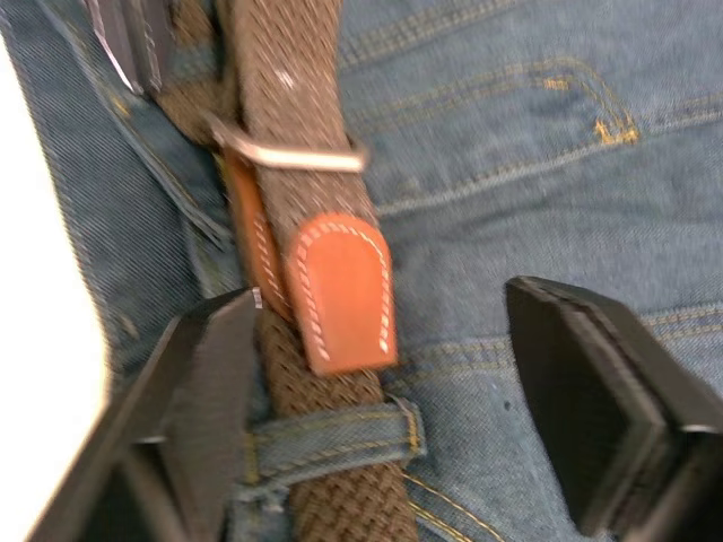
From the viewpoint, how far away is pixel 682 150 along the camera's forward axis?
18.3cm

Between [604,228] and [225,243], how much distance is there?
0.139 metres

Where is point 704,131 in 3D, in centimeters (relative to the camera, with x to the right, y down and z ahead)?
(14.7, -5.8, 18.7)

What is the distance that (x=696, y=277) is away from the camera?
171mm

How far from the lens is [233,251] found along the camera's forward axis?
0.453 ft

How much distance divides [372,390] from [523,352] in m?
0.045

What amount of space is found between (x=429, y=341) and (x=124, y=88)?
0.435 ft

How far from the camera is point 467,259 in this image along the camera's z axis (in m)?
0.154

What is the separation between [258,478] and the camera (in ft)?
0.351

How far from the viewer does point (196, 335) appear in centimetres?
7.4

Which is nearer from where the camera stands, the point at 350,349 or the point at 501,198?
the point at 350,349

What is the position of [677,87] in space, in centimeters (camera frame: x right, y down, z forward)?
(13.8, -7.9, 19.1)

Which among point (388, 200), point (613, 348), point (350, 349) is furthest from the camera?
point (388, 200)

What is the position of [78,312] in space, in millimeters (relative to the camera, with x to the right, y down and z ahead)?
(-91, 14, 144)

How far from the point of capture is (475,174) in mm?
164

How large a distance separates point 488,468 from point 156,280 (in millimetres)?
117

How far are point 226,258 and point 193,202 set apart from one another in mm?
22

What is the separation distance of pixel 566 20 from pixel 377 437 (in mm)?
190

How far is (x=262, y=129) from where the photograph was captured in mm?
118

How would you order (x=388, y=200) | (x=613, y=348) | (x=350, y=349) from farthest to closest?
(x=388, y=200), (x=350, y=349), (x=613, y=348)

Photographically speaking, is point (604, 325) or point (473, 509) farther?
point (473, 509)

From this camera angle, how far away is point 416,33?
0.178m

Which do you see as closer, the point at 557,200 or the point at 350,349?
the point at 350,349
